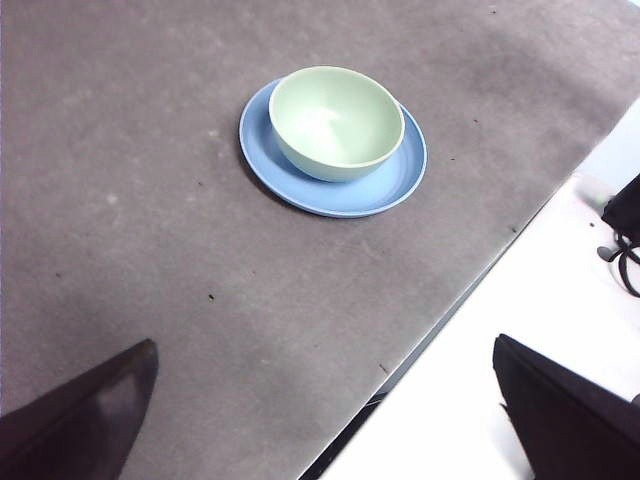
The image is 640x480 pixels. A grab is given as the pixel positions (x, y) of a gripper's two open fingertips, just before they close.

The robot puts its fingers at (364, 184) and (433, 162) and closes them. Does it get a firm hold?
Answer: No

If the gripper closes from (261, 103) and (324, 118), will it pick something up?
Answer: Yes

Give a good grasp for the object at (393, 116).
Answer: [[333, 136], [404, 155]]

